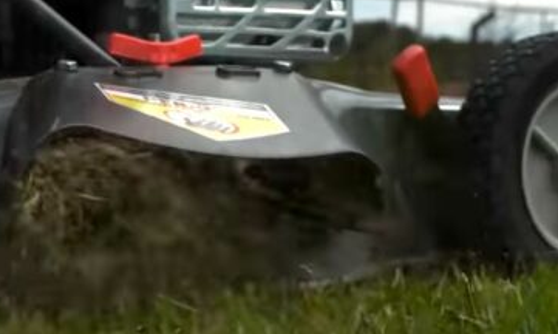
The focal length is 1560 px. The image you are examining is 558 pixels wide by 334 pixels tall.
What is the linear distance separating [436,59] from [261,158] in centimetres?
70

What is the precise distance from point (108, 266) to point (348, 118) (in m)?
0.46

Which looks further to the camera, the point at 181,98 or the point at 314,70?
the point at 314,70

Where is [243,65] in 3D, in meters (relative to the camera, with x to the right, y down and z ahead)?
(-0.05, -0.15, 2.28)

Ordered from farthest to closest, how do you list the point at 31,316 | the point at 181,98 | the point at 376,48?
the point at 376,48, the point at 181,98, the point at 31,316

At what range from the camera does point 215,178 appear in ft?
6.77

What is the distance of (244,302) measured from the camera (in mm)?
1935

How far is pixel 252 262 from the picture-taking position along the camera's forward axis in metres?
2.12

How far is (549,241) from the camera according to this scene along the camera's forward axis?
237cm

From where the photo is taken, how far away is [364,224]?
2.27m

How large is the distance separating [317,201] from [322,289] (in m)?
0.16

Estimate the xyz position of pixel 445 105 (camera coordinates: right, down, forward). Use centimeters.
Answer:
(26, -9, 243)

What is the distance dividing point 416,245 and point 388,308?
385mm

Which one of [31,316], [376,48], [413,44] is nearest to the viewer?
[31,316]

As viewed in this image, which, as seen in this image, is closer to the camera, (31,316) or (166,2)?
(31,316)

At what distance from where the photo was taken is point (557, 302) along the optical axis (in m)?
1.90

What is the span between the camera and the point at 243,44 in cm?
227

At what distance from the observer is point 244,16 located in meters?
2.25

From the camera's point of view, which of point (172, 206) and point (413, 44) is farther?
point (413, 44)

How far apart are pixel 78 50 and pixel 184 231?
311 millimetres

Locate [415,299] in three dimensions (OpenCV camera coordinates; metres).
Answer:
(0.18, 0.17, 2.05)

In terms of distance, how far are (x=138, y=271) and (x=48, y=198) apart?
5.9 inches

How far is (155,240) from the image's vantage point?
6.53ft
